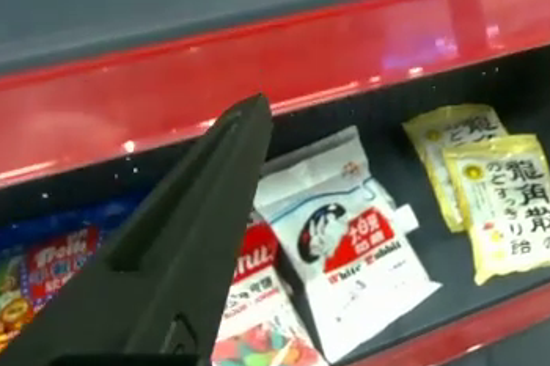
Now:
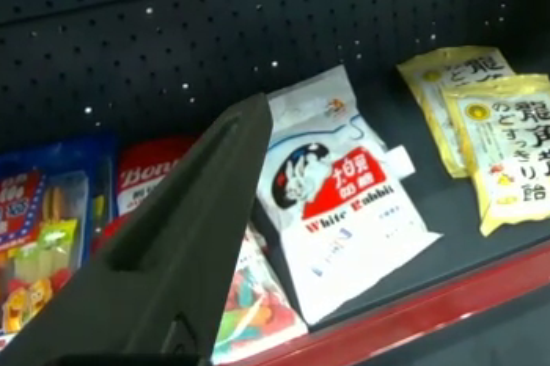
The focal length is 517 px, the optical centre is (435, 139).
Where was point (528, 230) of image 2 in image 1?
[517, 278]
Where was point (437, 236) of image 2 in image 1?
[438, 286]
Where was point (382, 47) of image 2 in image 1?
[390, 108]
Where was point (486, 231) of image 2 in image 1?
[479, 281]
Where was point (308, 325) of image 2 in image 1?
[330, 364]
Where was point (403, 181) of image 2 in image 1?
[408, 236]
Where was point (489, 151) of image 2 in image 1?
[483, 209]
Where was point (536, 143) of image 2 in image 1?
[523, 201]
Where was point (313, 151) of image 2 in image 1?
[332, 211]
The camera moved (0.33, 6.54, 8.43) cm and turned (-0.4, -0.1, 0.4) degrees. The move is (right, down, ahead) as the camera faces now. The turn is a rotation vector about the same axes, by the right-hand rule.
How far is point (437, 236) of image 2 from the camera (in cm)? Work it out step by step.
Match in image 1: (438, 286)
Lens distortion: small
With the camera's turn undone = (438, 286) rotated by (0.4, 0.1, -0.4) degrees = (440, 282)
Parallax in y = 282 − 236 = 46 px
Pixels from centre = 282 − 139 = 143 px
Depth = (focal length × move down − pixels from centre × move ahead) ÷ parallax = (517 × 6.54 − 143 × 8.43) ÷ 46 = (3381.18 − 1205.49) ÷ 46 = 2175.69 ÷ 46 = 47.3 cm
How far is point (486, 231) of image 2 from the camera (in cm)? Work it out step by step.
Match in image 1: (479, 281)
Lens distortion: small
With the camera's turn undone = (479, 281) rotated by (0.4, 0.1, -0.4) degrees = (481, 277)
Parallax in y = 277 − 231 = 46 px
Pixels from centre = 277 − 139 = 138 px
Depth = (focal length × move down − pixels from centre × move ahead) ÷ parallax = (517 × 6.54 − 138 × 8.43) ÷ 46 = (3381.18 − 1163.34) ÷ 46 = 2217.84 ÷ 46 = 48.2 cm
